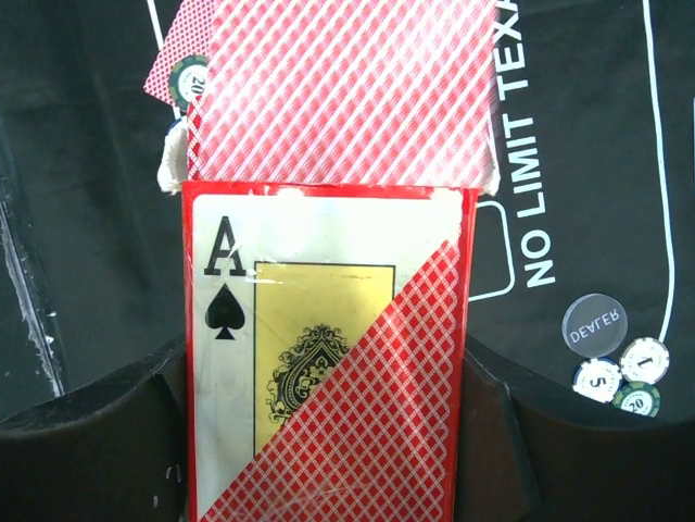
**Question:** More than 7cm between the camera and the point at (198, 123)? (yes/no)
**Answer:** Yes

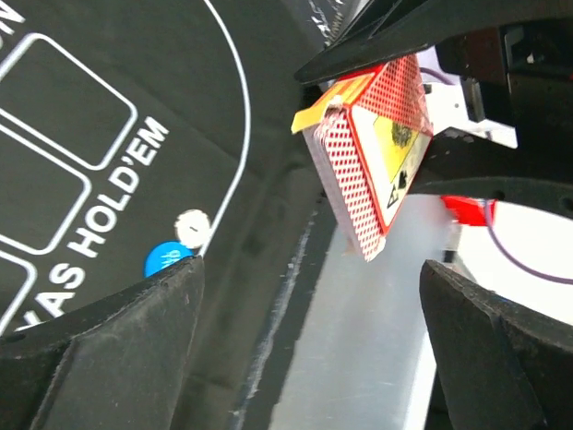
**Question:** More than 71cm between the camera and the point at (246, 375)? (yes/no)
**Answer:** No

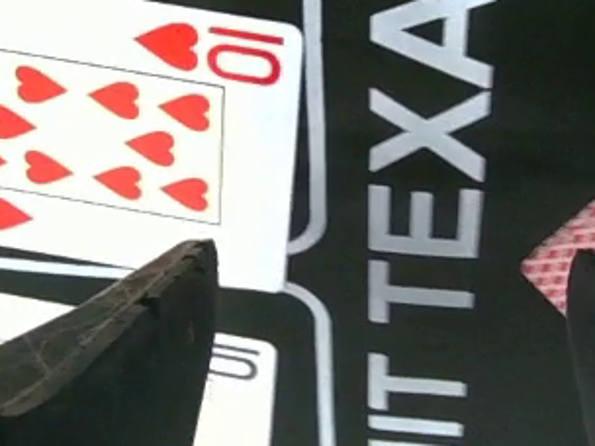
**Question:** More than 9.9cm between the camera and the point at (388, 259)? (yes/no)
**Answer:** Yes

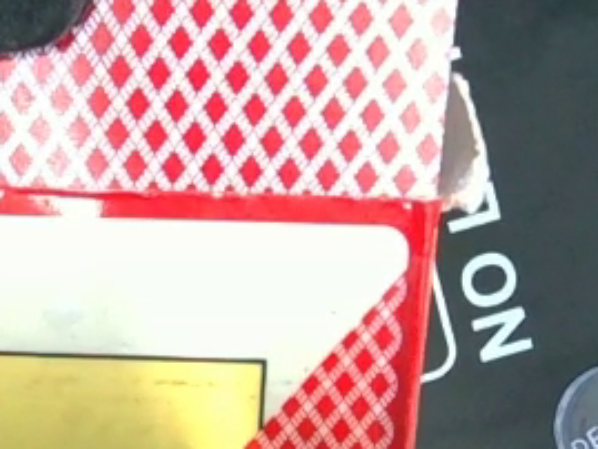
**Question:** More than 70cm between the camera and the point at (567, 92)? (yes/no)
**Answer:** No

